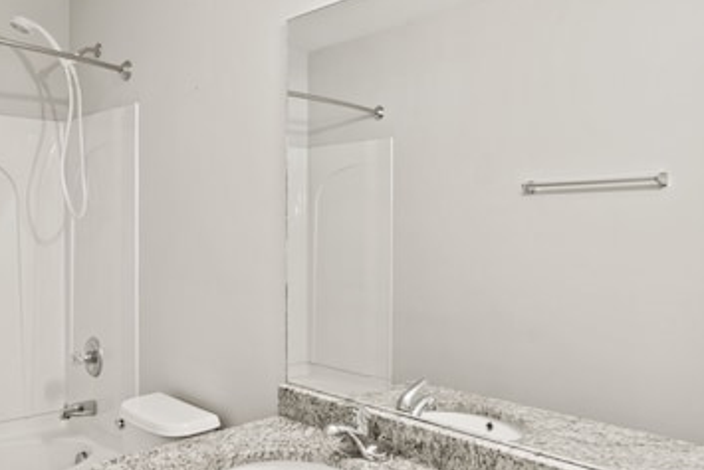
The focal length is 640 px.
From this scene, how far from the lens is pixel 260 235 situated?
77.4 inches

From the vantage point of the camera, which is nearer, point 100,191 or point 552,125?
point 552,125

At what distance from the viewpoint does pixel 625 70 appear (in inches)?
45.5

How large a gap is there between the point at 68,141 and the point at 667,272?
2.70 meters

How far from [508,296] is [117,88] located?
203 cm

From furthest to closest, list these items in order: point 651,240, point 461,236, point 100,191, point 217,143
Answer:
point 100,191 > point 217,143 > point 461,236 > point 651,240

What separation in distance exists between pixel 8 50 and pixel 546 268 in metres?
2.65

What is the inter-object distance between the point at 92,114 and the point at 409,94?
6.12ft

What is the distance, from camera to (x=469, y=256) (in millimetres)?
1422

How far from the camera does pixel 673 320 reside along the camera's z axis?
43.3 inches

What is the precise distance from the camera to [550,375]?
1270 mm

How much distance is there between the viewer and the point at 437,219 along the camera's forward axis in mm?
1486

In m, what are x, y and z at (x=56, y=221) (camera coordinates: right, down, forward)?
(-1.37, -0.06, 3.03)

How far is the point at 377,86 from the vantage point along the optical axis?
1.62 meters

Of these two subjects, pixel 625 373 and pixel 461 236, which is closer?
pixel 625 373

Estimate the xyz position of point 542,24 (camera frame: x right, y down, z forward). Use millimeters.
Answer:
(387, -425, 1287)

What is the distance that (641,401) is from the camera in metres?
1.14

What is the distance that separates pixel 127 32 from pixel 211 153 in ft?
2.78

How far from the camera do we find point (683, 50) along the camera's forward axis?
42.7 inches

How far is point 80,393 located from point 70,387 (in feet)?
0.37

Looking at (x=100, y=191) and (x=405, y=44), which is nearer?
(x=405, y=44)

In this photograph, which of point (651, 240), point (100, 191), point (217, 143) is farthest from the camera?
point (100, 191)

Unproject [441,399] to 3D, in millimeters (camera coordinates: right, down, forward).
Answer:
(209, 382, 1472)
